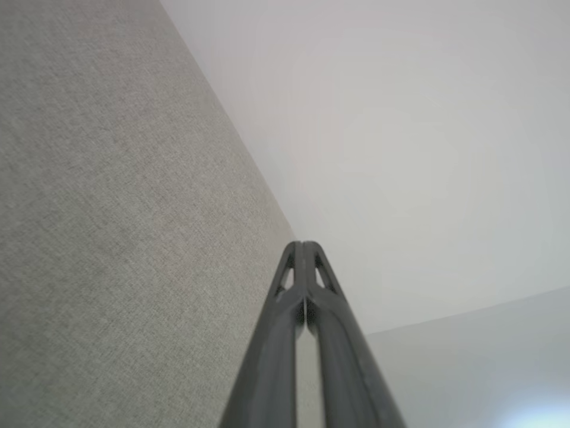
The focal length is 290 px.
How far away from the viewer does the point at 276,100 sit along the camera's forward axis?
0.561 m

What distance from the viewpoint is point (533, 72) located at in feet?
1.413

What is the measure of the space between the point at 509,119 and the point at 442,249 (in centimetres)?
31.9

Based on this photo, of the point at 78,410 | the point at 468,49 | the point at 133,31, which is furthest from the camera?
the point at 468,49

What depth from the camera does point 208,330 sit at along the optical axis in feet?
0.763

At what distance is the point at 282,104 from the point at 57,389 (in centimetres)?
52.2

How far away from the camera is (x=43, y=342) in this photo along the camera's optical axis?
0.146m

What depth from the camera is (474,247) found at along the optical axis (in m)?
0.661

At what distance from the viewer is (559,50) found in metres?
0.405

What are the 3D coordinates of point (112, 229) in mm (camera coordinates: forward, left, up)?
(194, 110, -9)

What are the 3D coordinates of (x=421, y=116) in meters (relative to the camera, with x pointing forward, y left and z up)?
(0.517, -0.247, 0.179)

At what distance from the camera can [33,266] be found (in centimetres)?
15.2

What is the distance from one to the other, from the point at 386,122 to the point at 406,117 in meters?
0.037

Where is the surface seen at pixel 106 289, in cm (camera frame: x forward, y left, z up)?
(17.9, 10.4, -4.4)

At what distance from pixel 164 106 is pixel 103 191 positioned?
4.96 inches

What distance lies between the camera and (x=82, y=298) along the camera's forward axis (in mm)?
166

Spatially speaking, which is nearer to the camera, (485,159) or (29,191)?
(29,191)

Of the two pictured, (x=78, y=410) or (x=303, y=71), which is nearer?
(x=78, y=410)

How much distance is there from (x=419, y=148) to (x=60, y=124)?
54.6cm

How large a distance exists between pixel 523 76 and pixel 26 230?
632 millimetres

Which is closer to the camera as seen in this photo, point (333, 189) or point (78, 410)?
point (78, 410)

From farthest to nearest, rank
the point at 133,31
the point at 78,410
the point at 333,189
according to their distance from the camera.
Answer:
the point at 333,189, the point at 133,31, the point at 78,410

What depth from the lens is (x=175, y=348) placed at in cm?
20.4
